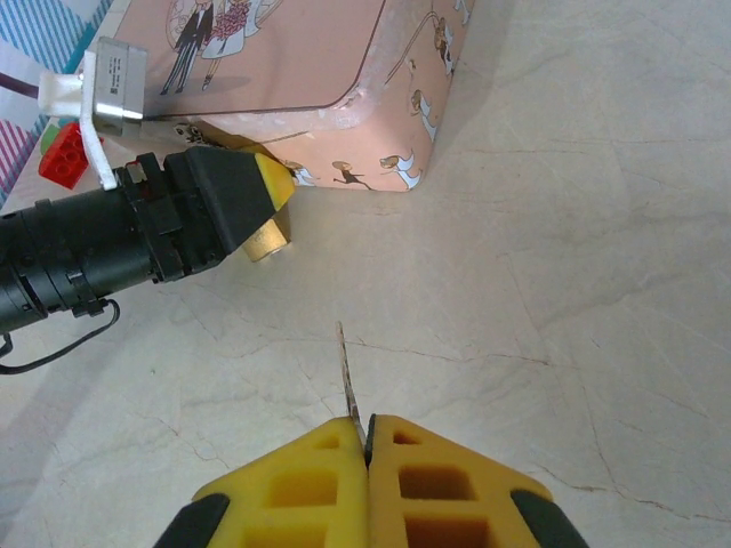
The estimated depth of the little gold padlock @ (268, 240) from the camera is 29.3 centimetres.
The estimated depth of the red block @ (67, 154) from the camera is 45.4 centimetres.
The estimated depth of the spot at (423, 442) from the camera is 7.9 centimetres.
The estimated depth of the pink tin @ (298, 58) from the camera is 22.5 centimetres.
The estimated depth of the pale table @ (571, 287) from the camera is 21.3 centimetres.
